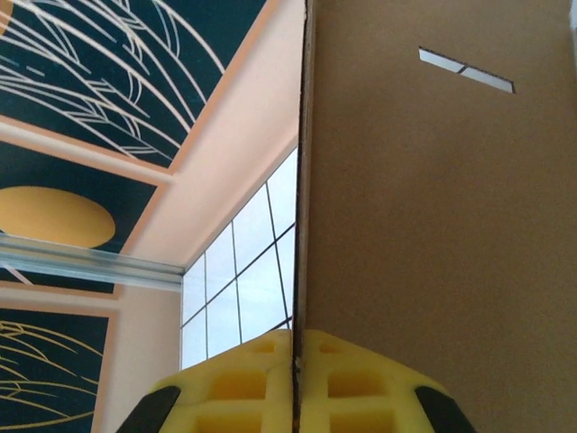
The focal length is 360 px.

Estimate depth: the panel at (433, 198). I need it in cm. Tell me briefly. Roughly 15 centimetres from the viewpoint.
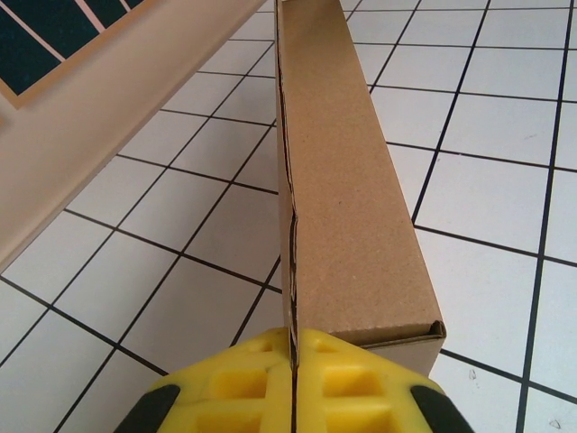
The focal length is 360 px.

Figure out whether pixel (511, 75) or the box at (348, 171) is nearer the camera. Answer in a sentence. The box at (348, 171) is the nearer one.
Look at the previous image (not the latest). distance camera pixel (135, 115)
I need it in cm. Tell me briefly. Somewhere near 43 centimetres.
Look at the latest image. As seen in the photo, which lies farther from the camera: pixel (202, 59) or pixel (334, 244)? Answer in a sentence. Pixel (202, 59) is the farther one.
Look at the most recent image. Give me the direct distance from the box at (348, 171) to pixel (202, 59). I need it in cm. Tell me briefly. Somewhere around 55 centimetres.
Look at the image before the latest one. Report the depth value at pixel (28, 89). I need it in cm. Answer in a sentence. The depth is 39 centimetres.
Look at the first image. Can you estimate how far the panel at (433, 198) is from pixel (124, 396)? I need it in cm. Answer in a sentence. It's about 61 centimetres.
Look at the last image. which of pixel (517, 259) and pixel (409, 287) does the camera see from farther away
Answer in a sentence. Pixel (517, 259) is further away.
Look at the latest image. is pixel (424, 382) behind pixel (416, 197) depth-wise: No.
